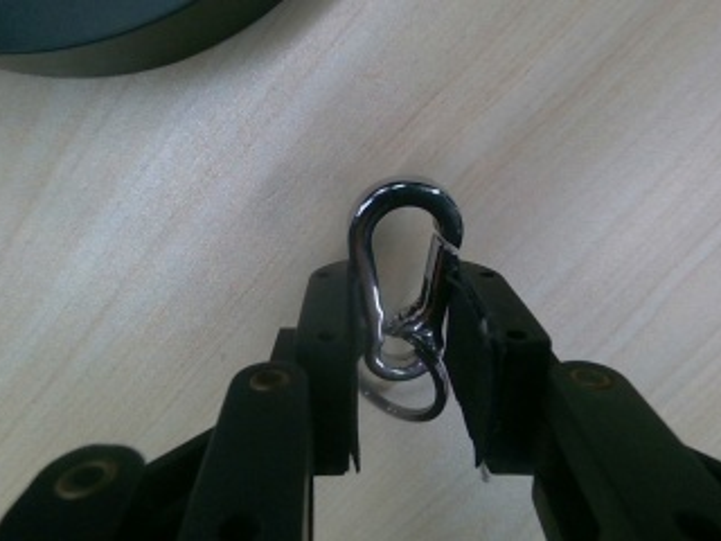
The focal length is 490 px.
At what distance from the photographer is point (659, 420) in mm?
63

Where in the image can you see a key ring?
[408, 395]

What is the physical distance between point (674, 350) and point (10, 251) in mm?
175

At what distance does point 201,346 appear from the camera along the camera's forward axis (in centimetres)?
12.5

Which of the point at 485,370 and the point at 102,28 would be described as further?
the point at 102,28

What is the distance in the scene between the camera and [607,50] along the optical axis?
0.379 ft

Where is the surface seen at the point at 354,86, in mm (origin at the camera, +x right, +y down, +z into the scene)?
(-1, -43, 113)

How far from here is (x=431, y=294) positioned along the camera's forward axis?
99mm

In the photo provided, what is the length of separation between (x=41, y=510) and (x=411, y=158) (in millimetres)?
97

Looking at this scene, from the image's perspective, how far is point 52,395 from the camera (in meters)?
0.125

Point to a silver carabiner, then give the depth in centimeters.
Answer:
[404, 264], 11.4 centimeters

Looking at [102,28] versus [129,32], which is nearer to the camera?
[129,32]

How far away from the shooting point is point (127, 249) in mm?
118

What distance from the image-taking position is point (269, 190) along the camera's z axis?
11.7 centimetres

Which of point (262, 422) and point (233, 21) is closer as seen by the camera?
point (262, 422)

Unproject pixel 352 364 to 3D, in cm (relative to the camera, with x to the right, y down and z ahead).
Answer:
(-0.1, 1.5, 7.9)

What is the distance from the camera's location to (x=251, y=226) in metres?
0.119

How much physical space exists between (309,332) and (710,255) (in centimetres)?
11.5

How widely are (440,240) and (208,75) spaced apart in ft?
0.213
